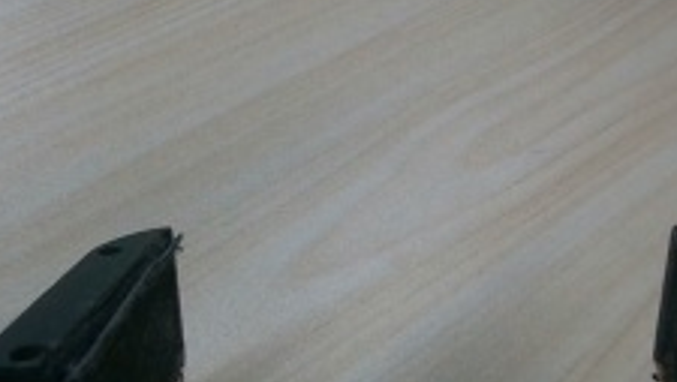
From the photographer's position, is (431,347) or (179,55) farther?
(179,55)

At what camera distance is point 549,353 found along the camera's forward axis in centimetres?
12.7

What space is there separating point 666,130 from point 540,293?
65mm

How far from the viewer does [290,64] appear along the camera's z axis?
164 mm

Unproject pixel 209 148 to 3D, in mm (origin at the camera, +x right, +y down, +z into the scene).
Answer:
(-28, -9, 147)

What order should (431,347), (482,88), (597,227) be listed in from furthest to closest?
(482,88) > (597,227) > (431,347)

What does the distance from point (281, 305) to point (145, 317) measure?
47mm

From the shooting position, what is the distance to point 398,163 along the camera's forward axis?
15.0 cm

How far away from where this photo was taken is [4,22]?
0.528 ft

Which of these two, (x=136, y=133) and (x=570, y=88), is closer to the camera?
(x=136, y=133)

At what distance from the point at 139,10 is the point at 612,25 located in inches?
5.16

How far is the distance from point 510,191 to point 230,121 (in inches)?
2.61

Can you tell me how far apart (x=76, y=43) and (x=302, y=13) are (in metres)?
0.06

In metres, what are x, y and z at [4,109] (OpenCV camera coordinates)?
(-0.073, -0.018, 0.147)

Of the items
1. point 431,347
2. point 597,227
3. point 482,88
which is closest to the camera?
point 431,347

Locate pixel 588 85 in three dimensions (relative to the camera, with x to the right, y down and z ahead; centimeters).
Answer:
(6.7, -2.8, 17.2)

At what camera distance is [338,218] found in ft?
0.46

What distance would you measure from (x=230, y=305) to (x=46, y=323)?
5.8 cm

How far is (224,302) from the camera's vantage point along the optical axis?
0.13 meters

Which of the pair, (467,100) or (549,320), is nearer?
(549,320)

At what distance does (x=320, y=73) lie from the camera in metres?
0.16

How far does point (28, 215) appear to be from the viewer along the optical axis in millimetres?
132

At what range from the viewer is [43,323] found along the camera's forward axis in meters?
0.07
